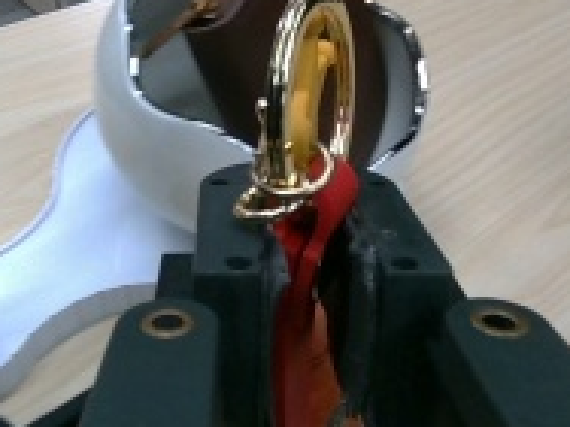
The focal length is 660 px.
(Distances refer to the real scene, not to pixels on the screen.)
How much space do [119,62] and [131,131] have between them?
0.03m

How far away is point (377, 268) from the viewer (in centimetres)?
7.8

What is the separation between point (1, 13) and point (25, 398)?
5.878ft

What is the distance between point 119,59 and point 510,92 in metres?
0.28

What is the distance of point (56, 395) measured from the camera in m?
0.24

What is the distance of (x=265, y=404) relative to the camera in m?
0.08

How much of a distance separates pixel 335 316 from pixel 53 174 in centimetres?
24.2

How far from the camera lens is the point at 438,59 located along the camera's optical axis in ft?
1.44

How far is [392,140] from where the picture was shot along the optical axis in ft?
0.87

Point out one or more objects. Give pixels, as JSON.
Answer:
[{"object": "red strap", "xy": [295, 264]}, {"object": "gold ring", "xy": [283, 95]}]

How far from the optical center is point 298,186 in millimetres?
81

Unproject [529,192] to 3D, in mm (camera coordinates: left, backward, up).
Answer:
(-124, -347, 11)

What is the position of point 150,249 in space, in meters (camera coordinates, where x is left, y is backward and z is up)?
(0.057, -0.275, -0.015)

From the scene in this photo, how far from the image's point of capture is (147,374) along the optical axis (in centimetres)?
6.1

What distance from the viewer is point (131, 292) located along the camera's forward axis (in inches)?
10.40

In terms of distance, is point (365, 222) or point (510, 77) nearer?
point (365, 222)

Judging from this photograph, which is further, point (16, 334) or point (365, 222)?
point (16, 334)

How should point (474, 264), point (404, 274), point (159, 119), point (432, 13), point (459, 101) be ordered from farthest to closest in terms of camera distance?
point (432, 13)
point (459, 101)
point (474, 264)
point (159, 119)
point (404, 274)
